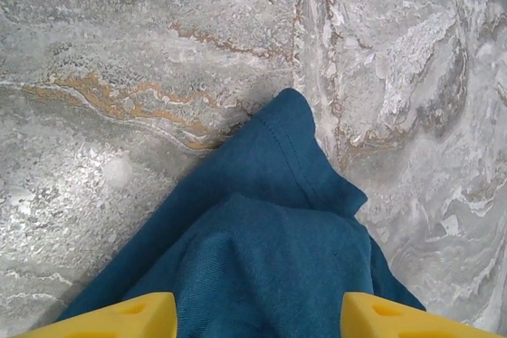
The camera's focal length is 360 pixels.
### Report fingertip-to-cloth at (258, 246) range. [mm] Reply in plain English.
Distance from the claw tips to the cloth is estimated at 47 mm.

